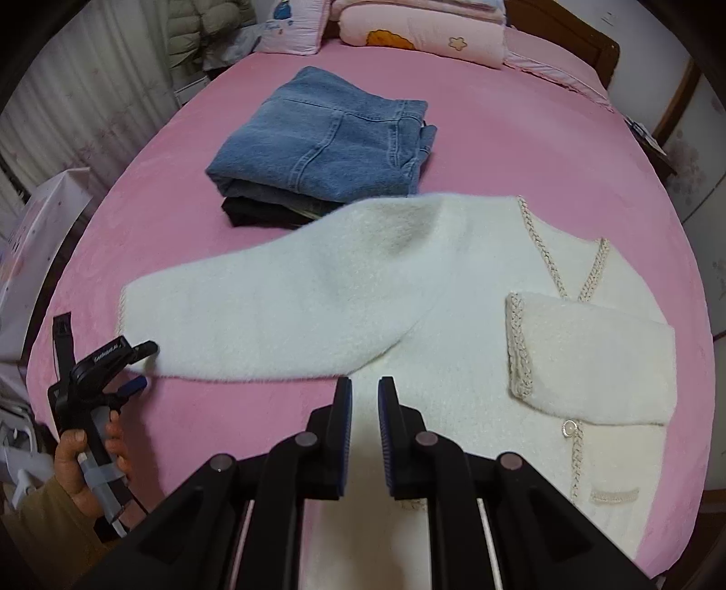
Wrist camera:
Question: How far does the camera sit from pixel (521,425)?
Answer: 25.2 centimeters

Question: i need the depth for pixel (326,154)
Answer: 32.0 centimeters

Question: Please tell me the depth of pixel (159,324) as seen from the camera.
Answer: 30.7 centimeters

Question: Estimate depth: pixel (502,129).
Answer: 47.2 centimeters

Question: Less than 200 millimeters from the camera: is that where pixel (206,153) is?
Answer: no

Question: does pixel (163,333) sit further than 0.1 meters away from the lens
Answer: yes

